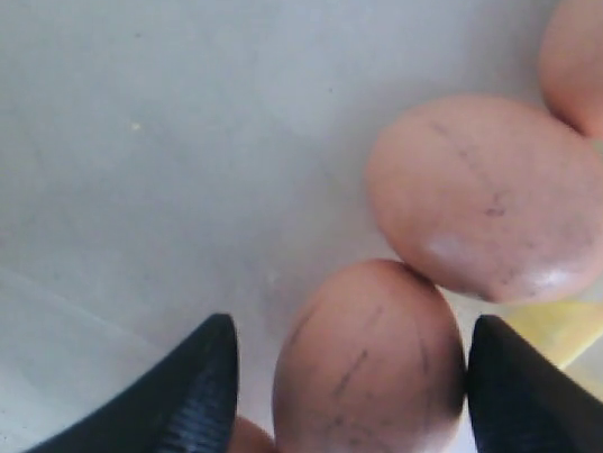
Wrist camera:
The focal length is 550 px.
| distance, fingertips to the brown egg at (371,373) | 17 mm |
